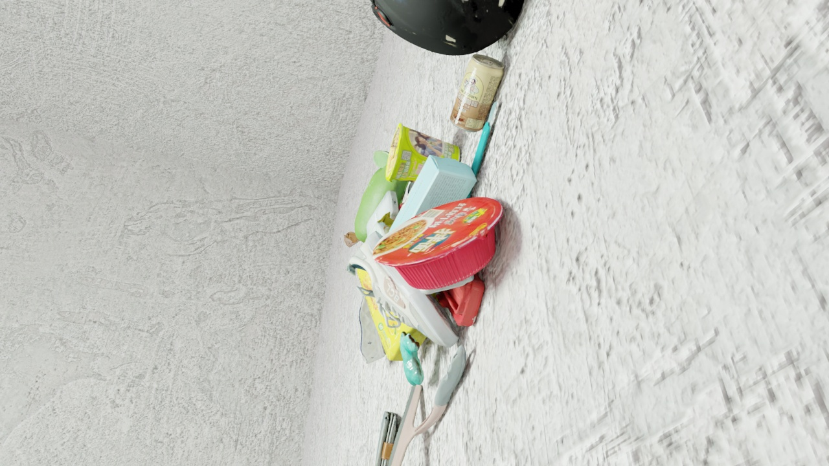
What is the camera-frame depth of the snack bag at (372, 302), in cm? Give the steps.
Edge pixels: (386, 213), (425, 344)
Actual size across the line of sight ~ 25.1 cm
Apparent size = sqrt((425 - 386)**2 + (344 - 213)**2) = 137 px
Focal length ~ 590 px
Depth = focal length * actual size / apparent size = 590 * 25.1 / 137 = 108.1 cm
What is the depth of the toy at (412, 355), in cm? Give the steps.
Edge pixels: (406, 333), (413, 386)
Actual size across the line of sight ~ 8.8 cm
Apparent size = sqrt((413 - 406)**2 + (386 - 333)**2) = 53 px
Depth = focal length * actual size / apparent size = 590 * 8.8 / 53 = 98.0 cm
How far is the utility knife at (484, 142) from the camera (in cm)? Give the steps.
Edge pixels: (497, 100), (473, 173)
Actual size across the line of sight ~ 12.5 cm
Apparent size = sqrt((497 - 473)**2 + (173 - 100)**2) = 77 px
Depth = focal length * actual size / apparent size = 590 * 12.5 / 77 = 95.8 cm
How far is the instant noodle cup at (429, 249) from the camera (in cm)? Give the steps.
Edge pixels: (382, 264), (498, 200)
Actual size across the line of sight ~ 18.5 cm
Apparent size = sqrt((498 - 382)**2 + (264 - 200)**2) = 132 px
Depth = focal length * actual size / apparent size = 590 * 18.5 / 132 = 82.7 cm
